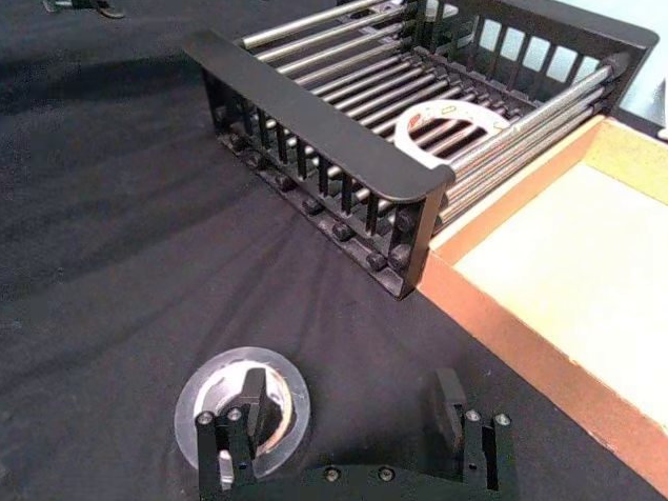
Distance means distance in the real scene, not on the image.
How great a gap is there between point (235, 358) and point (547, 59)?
0.324 meters

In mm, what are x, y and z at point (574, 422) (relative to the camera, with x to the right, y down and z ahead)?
(118, 85, 200)

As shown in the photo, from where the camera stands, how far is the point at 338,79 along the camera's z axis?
0.392 metres

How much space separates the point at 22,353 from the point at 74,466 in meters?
0.077

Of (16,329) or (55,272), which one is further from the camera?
(55,272)

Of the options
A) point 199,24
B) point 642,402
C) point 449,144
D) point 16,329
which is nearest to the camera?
point 642,402

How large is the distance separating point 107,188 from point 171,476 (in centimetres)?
22.0

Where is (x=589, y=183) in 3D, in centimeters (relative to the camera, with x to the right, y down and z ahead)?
(19.6, -5.1, 31.4)

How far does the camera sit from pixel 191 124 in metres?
0.372

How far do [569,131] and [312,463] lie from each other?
27.9 cm

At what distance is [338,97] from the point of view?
1.239 feet

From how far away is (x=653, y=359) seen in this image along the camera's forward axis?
220mm

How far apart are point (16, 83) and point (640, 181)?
0.574 metres

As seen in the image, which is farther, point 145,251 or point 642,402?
point 145,251

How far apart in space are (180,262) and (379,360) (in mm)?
141

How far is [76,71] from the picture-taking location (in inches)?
17.23

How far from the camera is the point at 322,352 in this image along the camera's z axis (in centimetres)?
22.6

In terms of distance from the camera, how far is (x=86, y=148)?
34.8 cm

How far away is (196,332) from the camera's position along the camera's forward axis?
0.234 meters

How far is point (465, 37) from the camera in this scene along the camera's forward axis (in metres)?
0.465

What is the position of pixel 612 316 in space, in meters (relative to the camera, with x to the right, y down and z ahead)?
(0.162, 0.038, 0.237)

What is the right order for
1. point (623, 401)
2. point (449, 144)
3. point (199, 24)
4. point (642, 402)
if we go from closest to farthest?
1. point (623, 401)
2. point (642, 402)
3. point (449, 144)
4. point (199, 24)

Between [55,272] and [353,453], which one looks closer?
[353,453]
